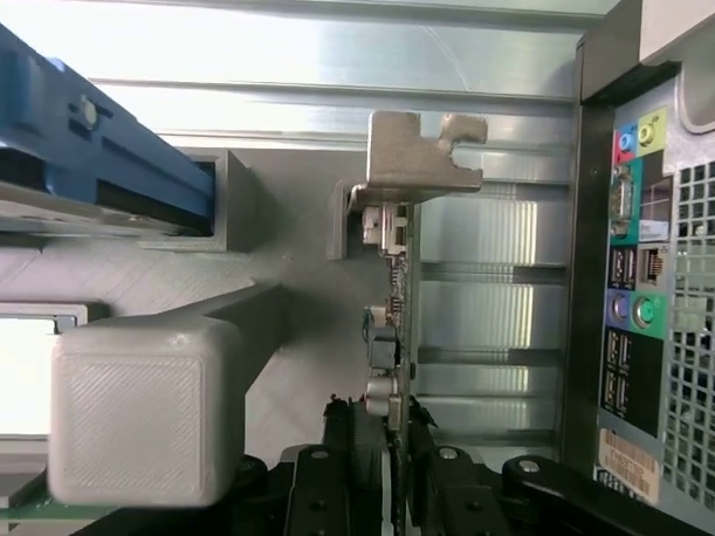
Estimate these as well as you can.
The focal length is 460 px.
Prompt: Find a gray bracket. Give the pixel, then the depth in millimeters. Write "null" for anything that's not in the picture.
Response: [416, 155], 101 mm

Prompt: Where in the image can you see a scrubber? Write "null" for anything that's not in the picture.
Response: null

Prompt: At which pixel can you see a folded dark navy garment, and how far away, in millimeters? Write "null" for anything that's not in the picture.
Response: null

